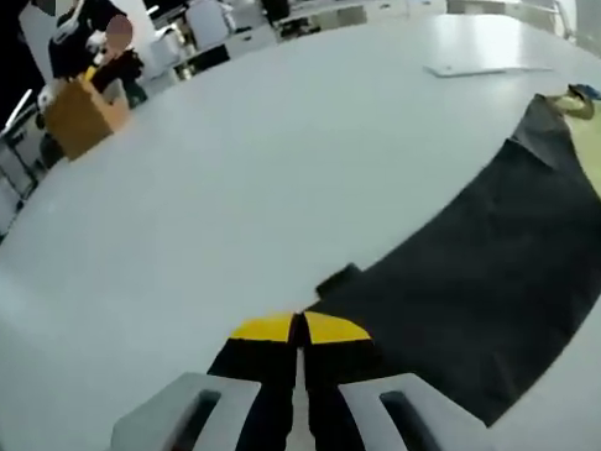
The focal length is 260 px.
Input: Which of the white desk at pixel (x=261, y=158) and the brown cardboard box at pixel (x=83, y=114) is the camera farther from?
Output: The brown cardboard box
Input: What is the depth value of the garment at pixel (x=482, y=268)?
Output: 127mm
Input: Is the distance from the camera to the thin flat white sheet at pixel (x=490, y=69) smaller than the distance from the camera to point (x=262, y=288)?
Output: No
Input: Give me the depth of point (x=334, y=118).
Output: 290mm
